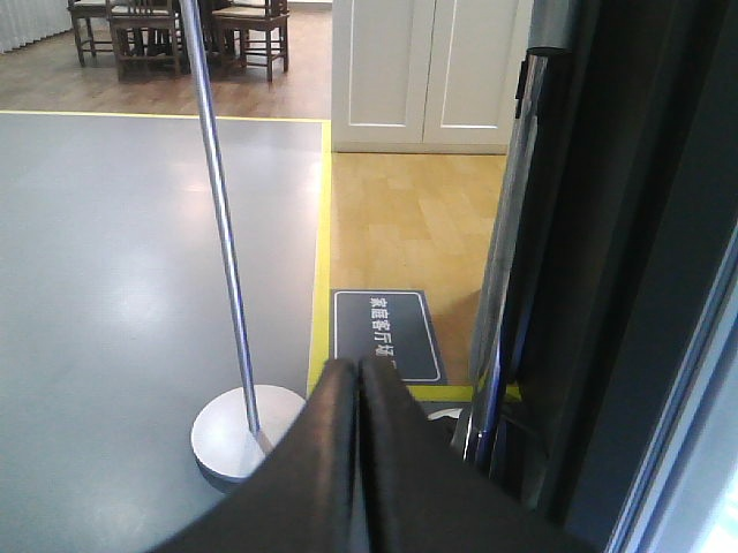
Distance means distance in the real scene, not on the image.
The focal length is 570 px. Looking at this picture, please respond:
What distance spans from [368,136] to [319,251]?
44.60 inches

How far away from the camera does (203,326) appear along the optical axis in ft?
5.48

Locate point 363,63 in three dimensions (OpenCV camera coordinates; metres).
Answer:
(0.050, -0.934, 2.847)

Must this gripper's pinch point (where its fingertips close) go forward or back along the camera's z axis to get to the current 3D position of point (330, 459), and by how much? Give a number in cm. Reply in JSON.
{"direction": "back", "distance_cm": 4.2}

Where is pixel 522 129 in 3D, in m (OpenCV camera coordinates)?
(0.260, -0.187, 0.879)

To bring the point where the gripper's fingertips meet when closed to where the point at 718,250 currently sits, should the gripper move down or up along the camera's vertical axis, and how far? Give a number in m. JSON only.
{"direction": "up", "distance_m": 0.030}

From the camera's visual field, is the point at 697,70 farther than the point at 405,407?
Yes

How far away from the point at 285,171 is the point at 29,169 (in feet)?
4.03

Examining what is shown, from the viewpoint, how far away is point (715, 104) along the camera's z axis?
0.28m

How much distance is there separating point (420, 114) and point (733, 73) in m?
2.78

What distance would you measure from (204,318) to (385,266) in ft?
2.12

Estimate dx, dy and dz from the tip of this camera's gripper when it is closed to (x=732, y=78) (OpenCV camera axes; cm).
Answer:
(18.2, -11.3, 15.5)

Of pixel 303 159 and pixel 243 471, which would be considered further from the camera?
pixel 303 159

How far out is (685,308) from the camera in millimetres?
324

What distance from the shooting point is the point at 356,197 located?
2.52 meters

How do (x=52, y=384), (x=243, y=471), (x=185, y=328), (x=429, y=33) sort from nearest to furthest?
(x=243, y=471) → (x=52, y=384) → (x=185, y=328) → (x=429, y=33)

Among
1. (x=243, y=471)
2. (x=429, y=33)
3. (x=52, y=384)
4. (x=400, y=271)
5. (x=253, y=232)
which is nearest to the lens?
(x=243, y=471)

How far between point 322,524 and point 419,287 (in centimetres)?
182.8

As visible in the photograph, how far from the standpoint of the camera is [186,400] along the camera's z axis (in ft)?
4.62

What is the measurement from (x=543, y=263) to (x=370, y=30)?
1.91m

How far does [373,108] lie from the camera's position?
294.9 cm

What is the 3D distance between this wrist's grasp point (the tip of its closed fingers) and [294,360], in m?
1.46

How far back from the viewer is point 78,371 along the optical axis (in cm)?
150.2

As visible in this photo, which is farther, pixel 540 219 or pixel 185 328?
pixel 185 328

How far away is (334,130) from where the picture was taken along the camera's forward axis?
3.00m

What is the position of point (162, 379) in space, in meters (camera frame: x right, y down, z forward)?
(-0.492, 0.331, 1.473)

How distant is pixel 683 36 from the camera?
0.30 m
